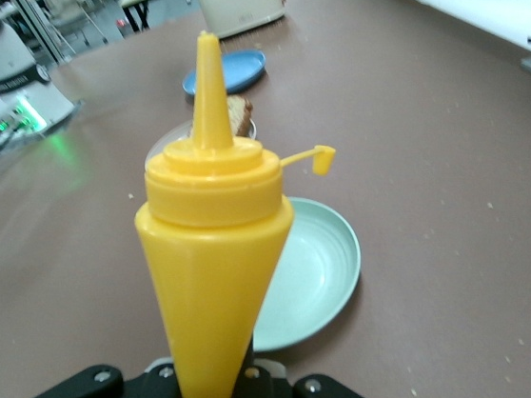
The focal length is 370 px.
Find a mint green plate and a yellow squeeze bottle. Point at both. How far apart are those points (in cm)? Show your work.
Mint green plate: pixel (315, 277), depth ≈ 38.9 cm
Yellow squeeze bottle: pixel (214, 220), depth ≈ 8.7 cm
Offset across the image ≈ 10.0 cm
Depth offset = 38.9 − 8.7 = 30.2 cm
Straight-line distance = √(offset across the image² + depth offset²) = √(10.0² + 30.2²) = 31.8 cm
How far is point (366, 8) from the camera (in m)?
0.956
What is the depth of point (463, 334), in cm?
31.0
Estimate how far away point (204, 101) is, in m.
0.089
